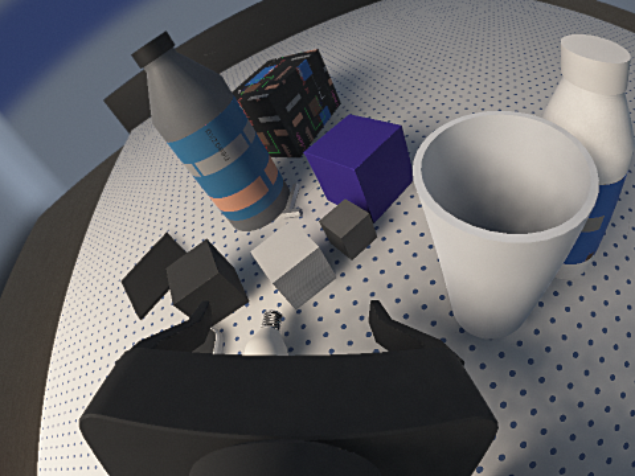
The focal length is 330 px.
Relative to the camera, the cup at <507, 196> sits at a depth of 13.6 cm.
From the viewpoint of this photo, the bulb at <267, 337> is 17.6 cm away.
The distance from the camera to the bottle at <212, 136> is 20.9 cm.
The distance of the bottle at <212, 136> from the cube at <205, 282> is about 9.9 cm.
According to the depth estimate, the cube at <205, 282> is 19.9 cm from the camera.
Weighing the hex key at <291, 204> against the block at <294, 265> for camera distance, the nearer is the block.
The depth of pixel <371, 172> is 20.6 cm.
